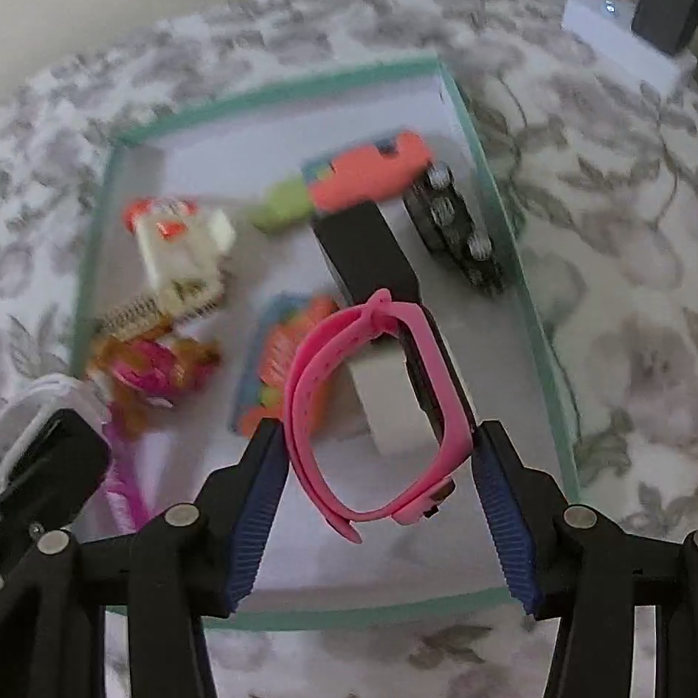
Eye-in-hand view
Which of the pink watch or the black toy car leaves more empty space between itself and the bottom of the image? the black toy car
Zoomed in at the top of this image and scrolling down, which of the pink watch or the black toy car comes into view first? the black toy car
